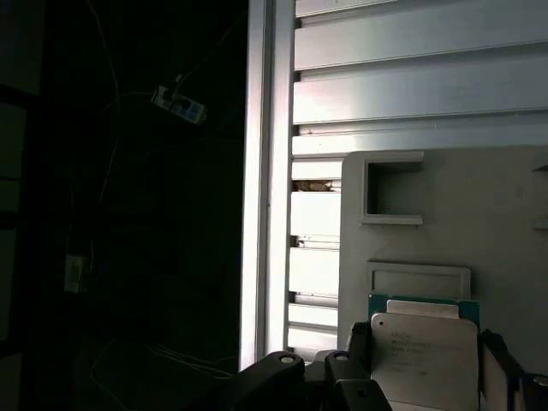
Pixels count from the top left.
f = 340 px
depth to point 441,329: 14.8 centimeters.
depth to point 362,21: 19.7 centimeters.
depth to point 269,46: 21.3 centimeters.
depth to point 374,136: 19.7 centimeters.
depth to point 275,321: 21.3 centimeters.
